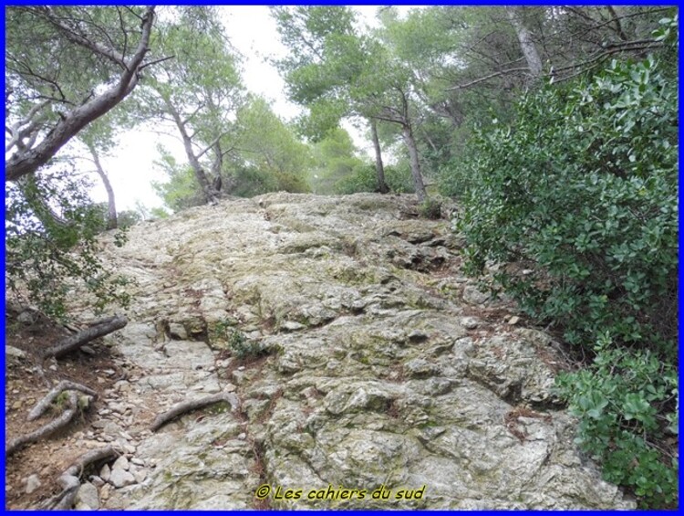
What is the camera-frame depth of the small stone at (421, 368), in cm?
445.7
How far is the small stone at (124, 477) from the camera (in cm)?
326.8
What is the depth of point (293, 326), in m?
5.701
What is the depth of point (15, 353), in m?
4.461
